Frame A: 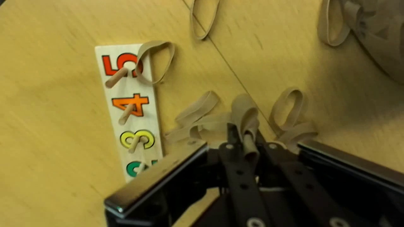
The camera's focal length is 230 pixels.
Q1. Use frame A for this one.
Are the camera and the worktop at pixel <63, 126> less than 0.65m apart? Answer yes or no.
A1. Yes.

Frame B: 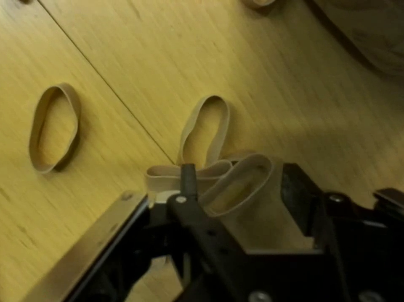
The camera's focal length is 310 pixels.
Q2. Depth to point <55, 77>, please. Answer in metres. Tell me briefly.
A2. 0.176m, roughly.

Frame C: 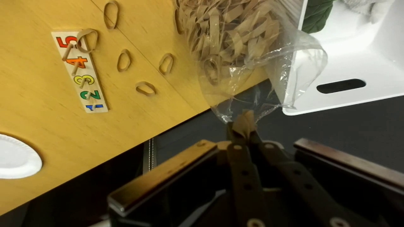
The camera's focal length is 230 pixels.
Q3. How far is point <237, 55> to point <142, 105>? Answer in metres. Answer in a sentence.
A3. My estimate is 0.345m.

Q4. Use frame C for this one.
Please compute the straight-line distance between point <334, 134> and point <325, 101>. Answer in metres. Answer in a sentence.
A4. That's roughly 0.103m.

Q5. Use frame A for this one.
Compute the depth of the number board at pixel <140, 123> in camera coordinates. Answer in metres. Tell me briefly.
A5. Estimated at 0.267m.

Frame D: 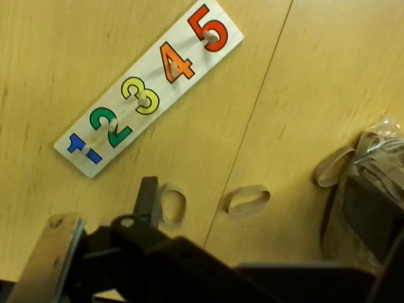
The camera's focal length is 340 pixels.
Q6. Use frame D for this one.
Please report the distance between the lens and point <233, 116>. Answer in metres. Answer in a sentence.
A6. That's 0.357m.

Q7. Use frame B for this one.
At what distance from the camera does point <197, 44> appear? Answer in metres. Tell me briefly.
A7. About 0.183m from the camera.

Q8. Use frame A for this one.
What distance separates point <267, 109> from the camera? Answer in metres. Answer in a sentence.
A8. I'd say 0.273m.

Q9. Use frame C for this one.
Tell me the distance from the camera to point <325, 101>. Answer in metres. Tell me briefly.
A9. 0.484m or so.

